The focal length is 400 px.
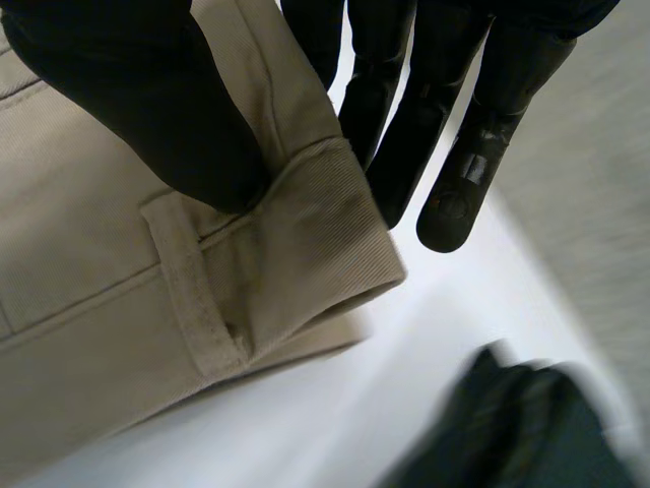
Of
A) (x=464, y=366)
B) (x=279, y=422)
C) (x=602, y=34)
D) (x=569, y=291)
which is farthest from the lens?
(x=569, y=291)

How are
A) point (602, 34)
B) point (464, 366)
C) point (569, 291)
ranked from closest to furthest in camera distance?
point (464, 366) < point (602, 34) < point (569, 291)

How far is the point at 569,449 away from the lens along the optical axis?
0.261 m

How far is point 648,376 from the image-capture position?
55.5cm

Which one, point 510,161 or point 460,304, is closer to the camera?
point 460,304

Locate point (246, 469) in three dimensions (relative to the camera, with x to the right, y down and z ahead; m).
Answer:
(-0.039, 0.120, 0.208)

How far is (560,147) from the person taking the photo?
1.803 ft

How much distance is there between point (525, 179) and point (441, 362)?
1.209 ft

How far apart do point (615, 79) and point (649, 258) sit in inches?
9.22

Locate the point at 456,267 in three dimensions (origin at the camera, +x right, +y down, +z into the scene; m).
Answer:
(0.148, 0.030, 0.440)

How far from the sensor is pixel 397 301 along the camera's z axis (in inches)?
13.69

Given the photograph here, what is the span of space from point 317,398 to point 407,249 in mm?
188

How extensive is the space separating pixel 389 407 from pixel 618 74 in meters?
0.498

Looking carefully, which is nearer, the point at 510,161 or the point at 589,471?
the point at 589,471

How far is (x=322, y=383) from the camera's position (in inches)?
10.31

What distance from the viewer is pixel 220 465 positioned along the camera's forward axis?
0.663 ft

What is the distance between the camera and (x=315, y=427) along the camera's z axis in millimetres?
244

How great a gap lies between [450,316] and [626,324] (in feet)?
1.140

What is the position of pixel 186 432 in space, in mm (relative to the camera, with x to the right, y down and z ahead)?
(-68, 96, 199)

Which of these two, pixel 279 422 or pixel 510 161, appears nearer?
pixel 279 422

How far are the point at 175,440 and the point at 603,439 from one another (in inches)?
11.24

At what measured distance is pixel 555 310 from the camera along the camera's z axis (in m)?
0.564

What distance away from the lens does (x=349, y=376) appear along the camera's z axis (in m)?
0.278
